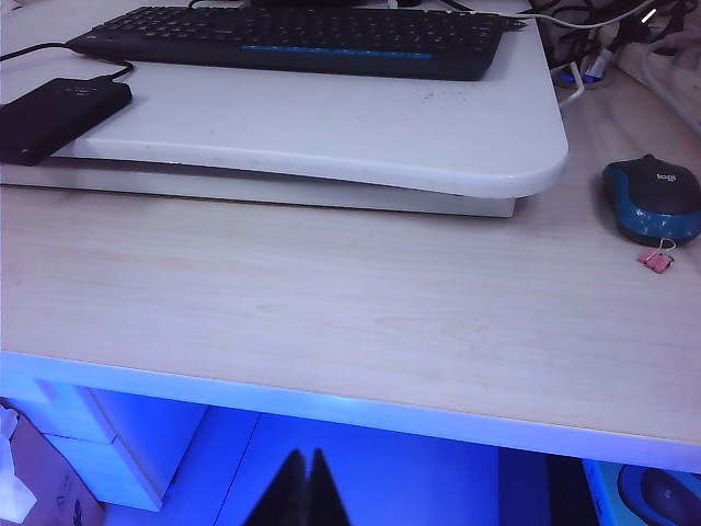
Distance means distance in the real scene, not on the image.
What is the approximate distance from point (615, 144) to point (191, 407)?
0.859 metres

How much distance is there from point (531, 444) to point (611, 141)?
12.51 inches

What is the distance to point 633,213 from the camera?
33.5cm

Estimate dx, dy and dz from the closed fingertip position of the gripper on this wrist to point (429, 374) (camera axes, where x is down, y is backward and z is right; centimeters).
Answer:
(2.3, -17.2, 4.8)

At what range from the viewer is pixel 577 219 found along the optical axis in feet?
1.198

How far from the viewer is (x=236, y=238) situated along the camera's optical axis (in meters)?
0.371

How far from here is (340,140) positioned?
1.168 ft

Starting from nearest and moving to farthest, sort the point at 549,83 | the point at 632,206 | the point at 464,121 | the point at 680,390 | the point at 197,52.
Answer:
1. the point at 680,390
2. the point at 632,206
3. the point at 464,121
4. the point at 549,83
5. the point at 197,52

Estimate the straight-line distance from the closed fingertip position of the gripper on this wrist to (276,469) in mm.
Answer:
929

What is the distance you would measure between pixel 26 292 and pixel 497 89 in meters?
0.380

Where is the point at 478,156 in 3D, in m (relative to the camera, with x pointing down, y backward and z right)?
(-0.069, -0.327, 0.079)

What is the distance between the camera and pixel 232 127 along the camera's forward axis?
0.382 metres

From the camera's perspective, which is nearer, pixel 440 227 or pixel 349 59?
pixel 440 227

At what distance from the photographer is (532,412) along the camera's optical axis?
247mm

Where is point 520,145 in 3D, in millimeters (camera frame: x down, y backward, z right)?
(-78, -335, 110)

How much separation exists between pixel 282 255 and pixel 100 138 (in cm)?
16.9

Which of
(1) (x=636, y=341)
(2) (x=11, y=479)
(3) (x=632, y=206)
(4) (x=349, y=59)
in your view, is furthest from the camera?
(2) (x=11, y=479)

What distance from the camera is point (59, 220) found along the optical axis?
400 mm

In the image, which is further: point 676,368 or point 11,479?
point 11,479

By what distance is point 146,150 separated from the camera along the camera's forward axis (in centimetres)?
37.1

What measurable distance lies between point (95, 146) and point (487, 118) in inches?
11.59

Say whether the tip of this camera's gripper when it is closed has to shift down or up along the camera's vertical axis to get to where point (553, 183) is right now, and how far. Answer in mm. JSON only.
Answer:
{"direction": "up", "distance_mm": 87}

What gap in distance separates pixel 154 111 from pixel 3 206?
153 mm

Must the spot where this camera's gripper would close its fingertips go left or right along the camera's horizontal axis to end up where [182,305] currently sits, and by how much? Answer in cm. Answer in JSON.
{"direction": "left", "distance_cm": 10.3}

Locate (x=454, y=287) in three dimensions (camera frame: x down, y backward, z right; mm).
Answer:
(17, -318, 62)

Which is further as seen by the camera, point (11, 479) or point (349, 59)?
point (11, 479)

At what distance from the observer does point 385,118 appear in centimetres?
37.9
